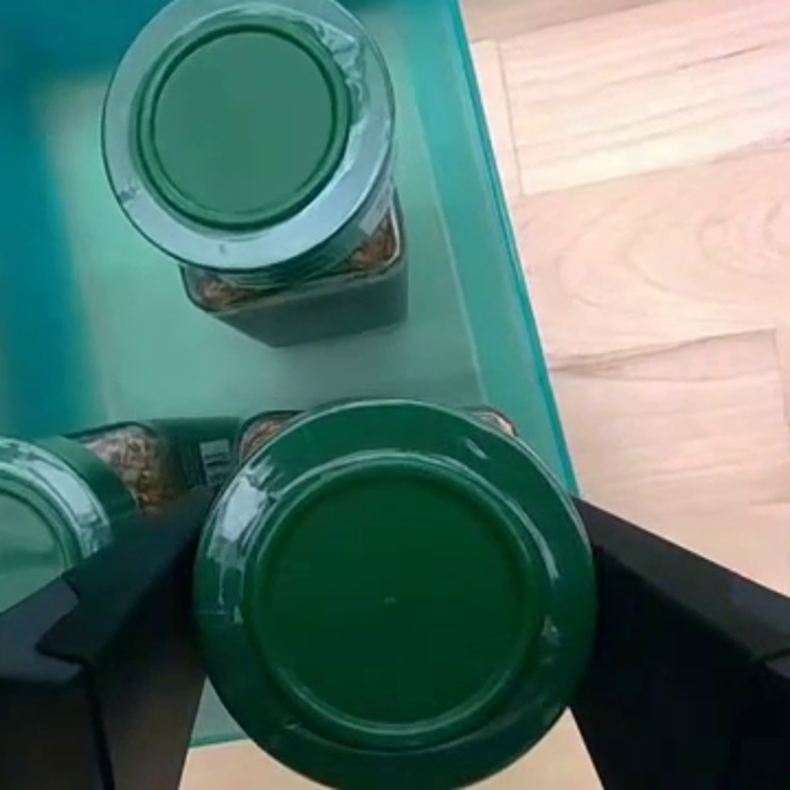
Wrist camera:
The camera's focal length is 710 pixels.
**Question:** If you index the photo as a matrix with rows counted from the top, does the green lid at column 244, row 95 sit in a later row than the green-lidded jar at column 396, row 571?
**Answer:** no

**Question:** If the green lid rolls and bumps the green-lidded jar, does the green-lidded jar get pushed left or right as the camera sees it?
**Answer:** right

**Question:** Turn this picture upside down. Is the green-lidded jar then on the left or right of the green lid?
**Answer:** left

